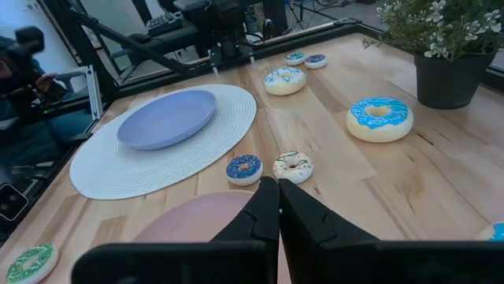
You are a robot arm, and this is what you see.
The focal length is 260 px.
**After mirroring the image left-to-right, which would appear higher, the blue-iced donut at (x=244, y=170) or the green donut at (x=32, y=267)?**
the blue-iced donut

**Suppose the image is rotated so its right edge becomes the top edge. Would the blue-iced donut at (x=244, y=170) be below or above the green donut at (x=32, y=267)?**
above

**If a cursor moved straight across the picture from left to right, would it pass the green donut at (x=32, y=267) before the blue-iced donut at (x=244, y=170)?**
yes

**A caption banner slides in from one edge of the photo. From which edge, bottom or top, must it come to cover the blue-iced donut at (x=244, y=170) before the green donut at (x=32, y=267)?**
top

